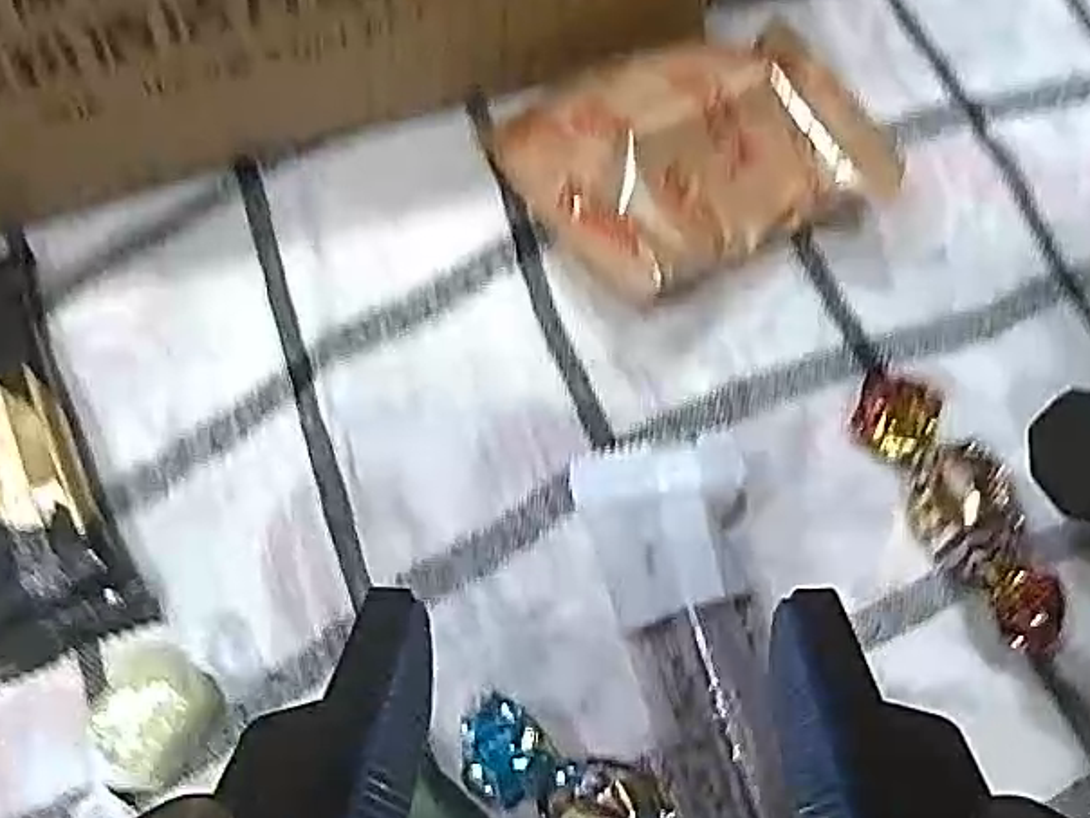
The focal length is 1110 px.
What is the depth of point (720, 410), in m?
0.230
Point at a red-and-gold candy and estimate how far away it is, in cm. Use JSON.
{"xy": [957, 511], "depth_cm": 21.4}
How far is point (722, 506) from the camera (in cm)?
21.1
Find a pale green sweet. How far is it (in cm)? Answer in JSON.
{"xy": [157, 710], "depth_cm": 18.1}
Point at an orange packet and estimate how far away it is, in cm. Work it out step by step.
Pixel: (686, 168)
Opposite edges: (649, 53), (743, 263)
Apparent span = sqrt((743 - 649)^2 + (263 - 53)^2) = 230 px
True span ≈ 4.7 cm
Depth = focal length * true span / apparent span = 1110 * 4.7 / 230 = 22.7 cm
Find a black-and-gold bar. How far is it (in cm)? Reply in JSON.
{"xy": [9, 484], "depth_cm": 19.4}
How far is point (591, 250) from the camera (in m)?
0.210
